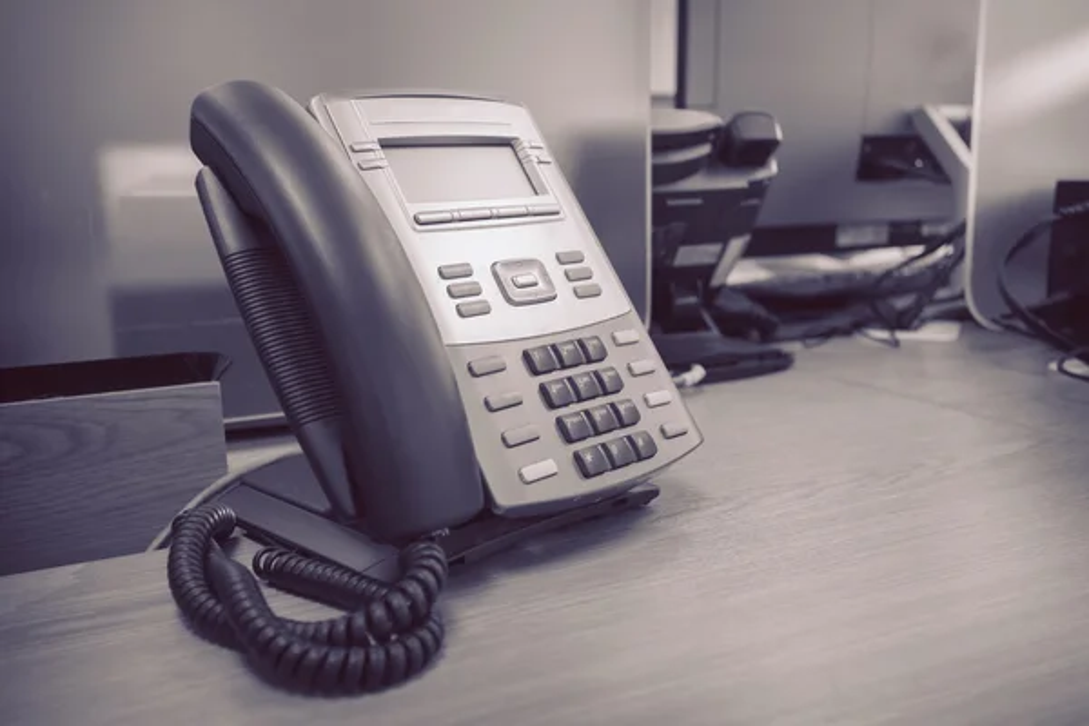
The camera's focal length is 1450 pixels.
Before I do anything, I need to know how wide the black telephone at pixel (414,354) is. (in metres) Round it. 0.17 meters
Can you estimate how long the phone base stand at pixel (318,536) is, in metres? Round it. 0.19 meters
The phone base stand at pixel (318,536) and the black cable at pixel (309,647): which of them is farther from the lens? the phone base stand
